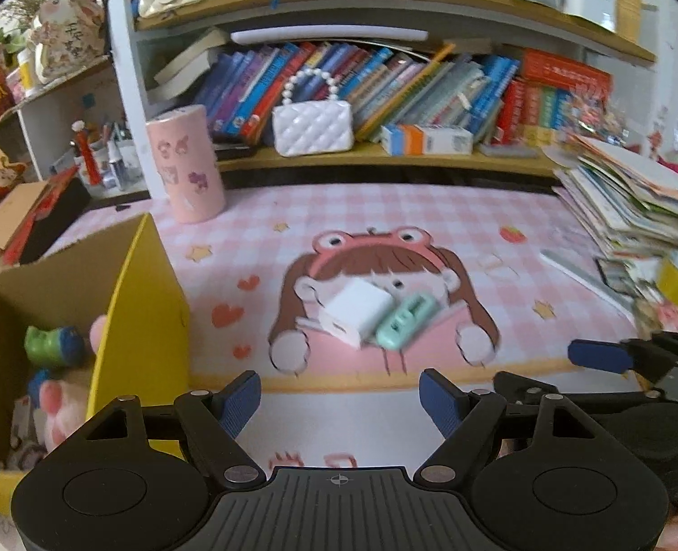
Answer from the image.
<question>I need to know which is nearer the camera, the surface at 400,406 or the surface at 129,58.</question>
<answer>surface at 400,406</answer>
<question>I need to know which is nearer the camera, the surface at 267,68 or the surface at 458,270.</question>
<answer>surface at 458,270</answer>
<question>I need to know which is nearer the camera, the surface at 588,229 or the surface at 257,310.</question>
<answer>surface at 257,310</answer>
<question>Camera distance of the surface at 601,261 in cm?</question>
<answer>36.6</answer>
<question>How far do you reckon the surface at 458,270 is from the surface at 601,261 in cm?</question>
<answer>23.5</answer>
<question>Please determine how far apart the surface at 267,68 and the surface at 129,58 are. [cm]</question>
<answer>24.8</answer>
